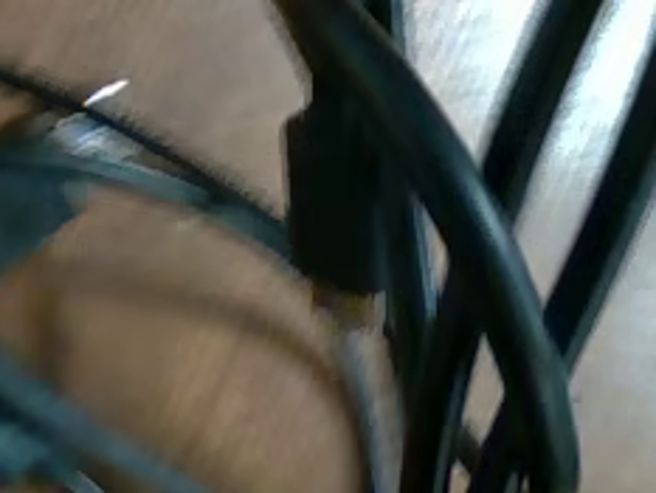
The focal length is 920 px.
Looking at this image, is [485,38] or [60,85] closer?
[60,85]

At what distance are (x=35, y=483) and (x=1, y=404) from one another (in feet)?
0.042

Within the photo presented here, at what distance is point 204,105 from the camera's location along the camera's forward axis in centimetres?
14.9

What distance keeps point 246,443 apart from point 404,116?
93mm

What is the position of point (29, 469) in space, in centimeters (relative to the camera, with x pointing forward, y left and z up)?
(13.6, 4.3, -3.2)

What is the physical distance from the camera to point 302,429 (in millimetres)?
152

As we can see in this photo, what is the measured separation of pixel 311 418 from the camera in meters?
0.153

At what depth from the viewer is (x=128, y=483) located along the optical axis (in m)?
0.141

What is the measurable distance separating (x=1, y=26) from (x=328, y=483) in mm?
85

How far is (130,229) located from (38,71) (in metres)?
0.025

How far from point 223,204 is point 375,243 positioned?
7.0 cm

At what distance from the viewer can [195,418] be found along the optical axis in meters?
0.146

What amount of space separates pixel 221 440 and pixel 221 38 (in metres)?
0.063

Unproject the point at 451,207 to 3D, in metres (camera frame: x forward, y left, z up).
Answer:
(0.065, -0.009, 0.003)

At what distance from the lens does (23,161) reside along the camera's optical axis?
0.450 feet

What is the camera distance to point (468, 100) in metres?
0.167

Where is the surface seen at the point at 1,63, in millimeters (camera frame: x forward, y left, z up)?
(138, 45, 25)

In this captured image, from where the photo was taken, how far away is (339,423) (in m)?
0.155

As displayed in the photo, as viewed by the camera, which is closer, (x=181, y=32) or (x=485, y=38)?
(x=181, y=32)

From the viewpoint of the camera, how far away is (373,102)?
68 mm
